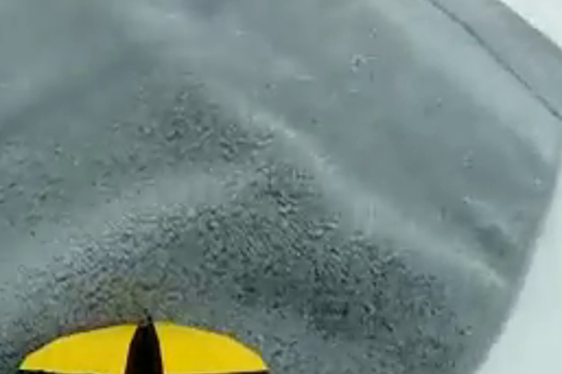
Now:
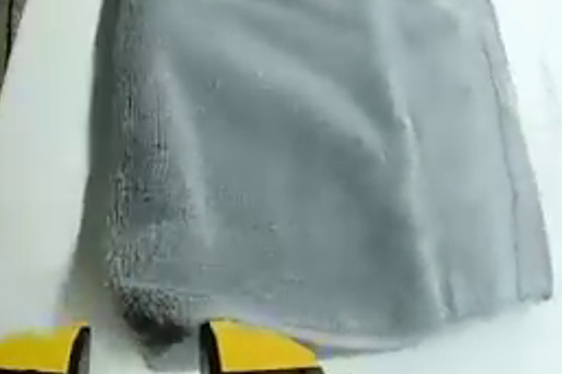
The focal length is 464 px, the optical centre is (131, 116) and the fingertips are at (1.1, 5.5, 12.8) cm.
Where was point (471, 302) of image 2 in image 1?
[523, 212]
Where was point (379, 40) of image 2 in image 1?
[164, 46]
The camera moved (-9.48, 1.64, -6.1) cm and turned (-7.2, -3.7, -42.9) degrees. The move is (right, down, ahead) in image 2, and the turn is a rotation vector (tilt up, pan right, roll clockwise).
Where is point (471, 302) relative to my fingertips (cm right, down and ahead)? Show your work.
Same point in image 1: (523, 212)
Lens distortion: too large to triangulate
Depth ≈ 20.1 cm
Right of the camera ≈ 19.9 cm
Down from the camera ≈ 10.9 cm
Offset = (right, down, depth) − fingertips = (19.9, 10.9, 20.1) − (1.1, 5.5, 12.8) = (18.8, 5.4, 7.3) cm
Is that point where the fingertips would close? no
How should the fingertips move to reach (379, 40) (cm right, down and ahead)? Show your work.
Same point in image 1: (164, 46)
Lens distortion: too large to triangulate
Depth ≈ 23.6 cm
Right of the camera ≈ 14.2 cm
Down from the camera ≈ -4.4 cm
Offset = (right, down, depth) − fingertips = (14.2, -4.4, 23.6) − (1.1, 5.5, 12.8) = (13.1, -9.9, 10.8) cm
Is that point where the fingertips would close? no
